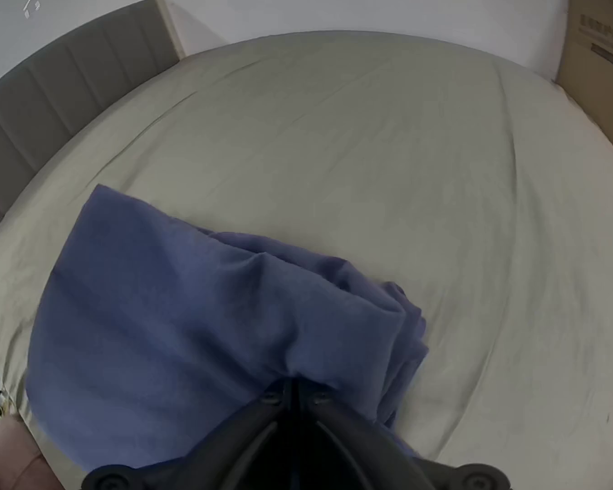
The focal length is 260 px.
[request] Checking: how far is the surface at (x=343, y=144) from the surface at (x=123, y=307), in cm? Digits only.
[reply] 21.2
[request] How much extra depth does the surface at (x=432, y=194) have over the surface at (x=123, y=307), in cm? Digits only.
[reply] 4.0
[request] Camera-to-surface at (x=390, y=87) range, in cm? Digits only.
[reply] 29.8
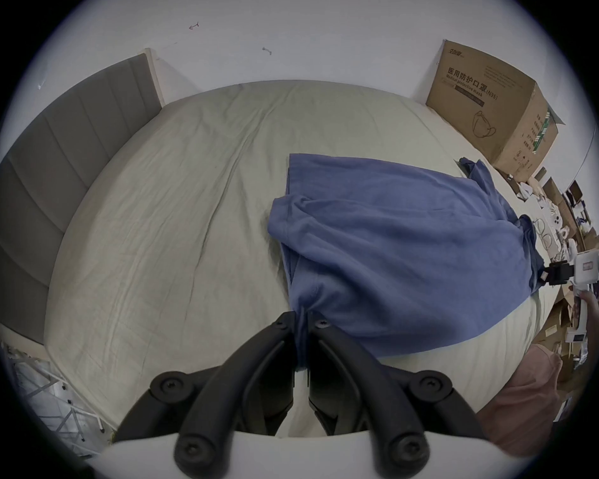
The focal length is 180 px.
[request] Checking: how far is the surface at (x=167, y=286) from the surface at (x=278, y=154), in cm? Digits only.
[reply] 25.3
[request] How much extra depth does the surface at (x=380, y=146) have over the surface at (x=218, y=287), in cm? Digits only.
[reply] 14.2
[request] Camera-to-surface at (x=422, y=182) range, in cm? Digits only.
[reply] 26.0
